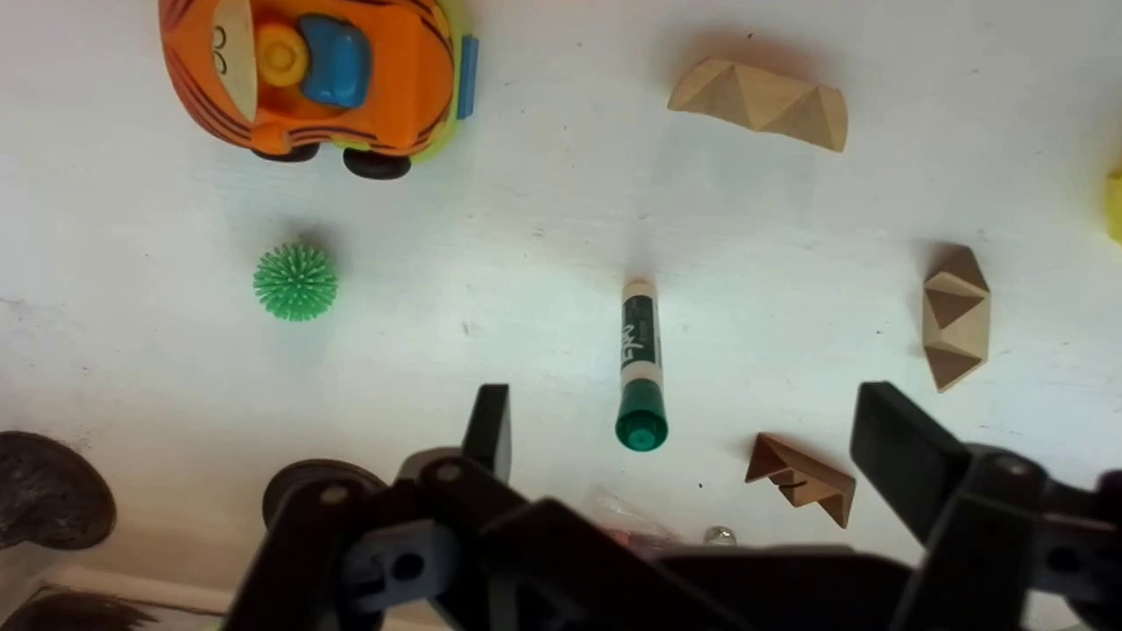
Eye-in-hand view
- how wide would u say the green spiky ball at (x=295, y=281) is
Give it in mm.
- It measures about 40 millimetres.
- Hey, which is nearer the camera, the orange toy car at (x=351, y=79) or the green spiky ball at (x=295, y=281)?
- That would be the orange toy car.
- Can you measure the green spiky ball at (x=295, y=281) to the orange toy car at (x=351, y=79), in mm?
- Around 106 millimetres.
